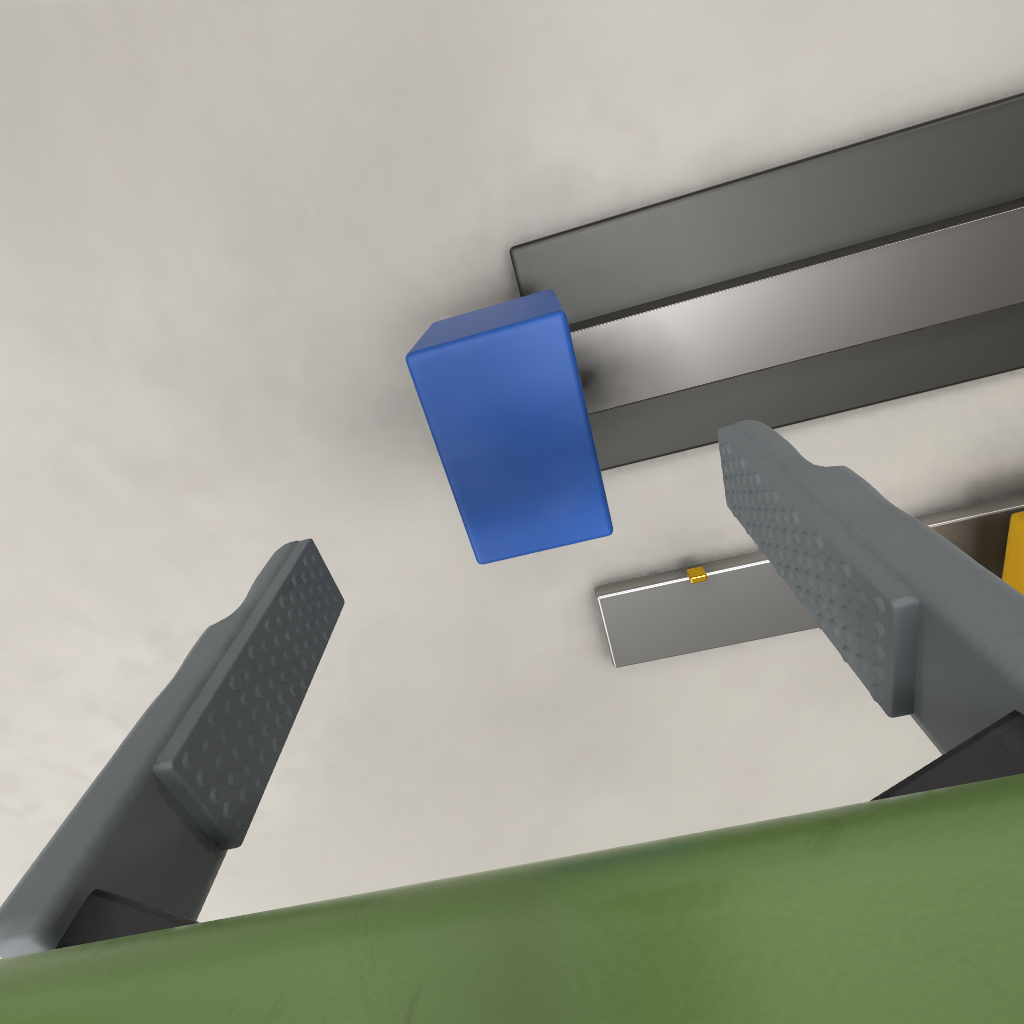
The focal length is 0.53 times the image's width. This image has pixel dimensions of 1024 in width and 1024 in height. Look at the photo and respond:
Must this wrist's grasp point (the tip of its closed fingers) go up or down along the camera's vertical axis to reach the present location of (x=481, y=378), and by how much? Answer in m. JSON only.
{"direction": "up", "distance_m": 0.039}

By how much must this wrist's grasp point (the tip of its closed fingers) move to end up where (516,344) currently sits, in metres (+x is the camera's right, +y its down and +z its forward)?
(0.000, -0.047, 0.004)

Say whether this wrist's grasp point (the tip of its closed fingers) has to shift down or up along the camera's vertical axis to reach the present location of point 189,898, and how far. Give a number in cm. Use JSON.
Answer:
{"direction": "down", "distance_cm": 5.7}

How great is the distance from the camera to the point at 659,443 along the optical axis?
249 mm

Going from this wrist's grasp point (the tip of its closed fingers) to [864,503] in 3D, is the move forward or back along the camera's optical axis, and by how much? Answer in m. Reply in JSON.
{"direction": "back", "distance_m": 0.054}

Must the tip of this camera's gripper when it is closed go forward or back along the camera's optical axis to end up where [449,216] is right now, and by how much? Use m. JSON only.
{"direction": "forward", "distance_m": 0.070}

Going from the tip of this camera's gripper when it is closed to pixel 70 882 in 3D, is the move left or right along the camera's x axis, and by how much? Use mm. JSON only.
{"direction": "left", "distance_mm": 57}

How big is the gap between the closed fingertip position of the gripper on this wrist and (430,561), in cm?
15.0

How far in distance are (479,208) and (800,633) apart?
0.867 feet

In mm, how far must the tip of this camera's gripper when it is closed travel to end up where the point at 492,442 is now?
29

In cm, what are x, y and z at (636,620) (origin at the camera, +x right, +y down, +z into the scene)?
(6.4, 5.6, 29.1)

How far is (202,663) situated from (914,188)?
0.269 meters

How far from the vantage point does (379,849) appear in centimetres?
39.7

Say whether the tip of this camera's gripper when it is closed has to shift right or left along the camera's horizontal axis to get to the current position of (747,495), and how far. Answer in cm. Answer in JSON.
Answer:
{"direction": "right", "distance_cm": 4.9}

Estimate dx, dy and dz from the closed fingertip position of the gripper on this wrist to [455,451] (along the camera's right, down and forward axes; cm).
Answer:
(-1.8, -2.0, 1.8)

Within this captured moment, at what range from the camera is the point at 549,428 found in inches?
6.34

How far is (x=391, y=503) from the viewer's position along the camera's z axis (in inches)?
10.74

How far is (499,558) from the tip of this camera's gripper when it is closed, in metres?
0.037

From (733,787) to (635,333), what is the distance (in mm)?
303

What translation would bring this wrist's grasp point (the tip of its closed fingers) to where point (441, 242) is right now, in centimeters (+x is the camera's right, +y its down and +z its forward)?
(-2.9, -10.8, 7.5)
